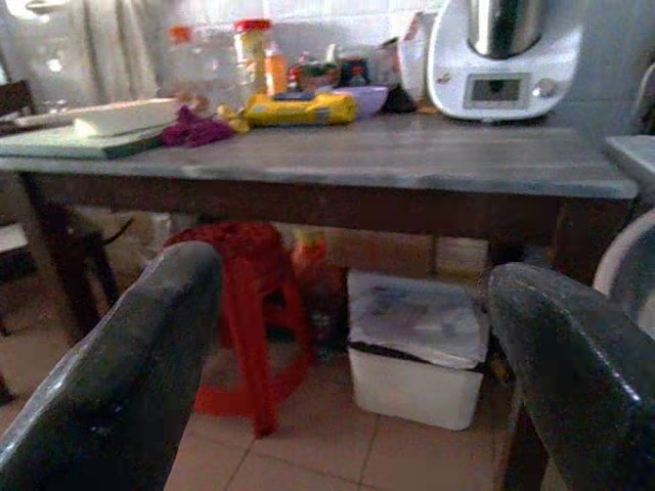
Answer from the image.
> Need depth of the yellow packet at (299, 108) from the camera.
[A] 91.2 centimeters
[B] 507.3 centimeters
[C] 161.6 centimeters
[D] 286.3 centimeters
A
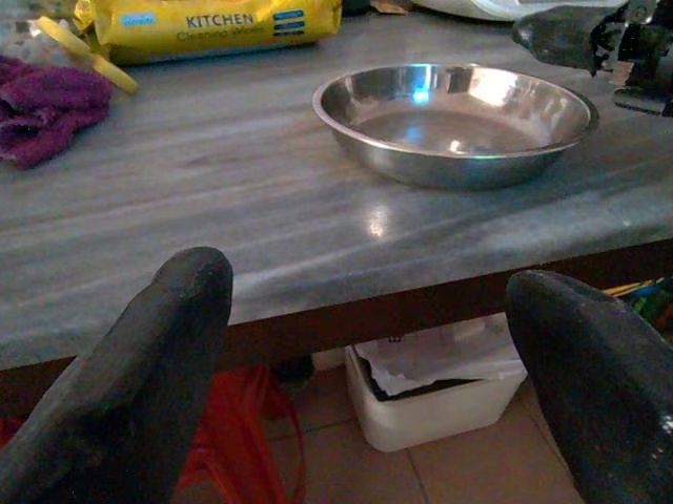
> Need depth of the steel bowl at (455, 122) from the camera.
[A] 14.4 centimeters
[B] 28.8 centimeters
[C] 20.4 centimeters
B
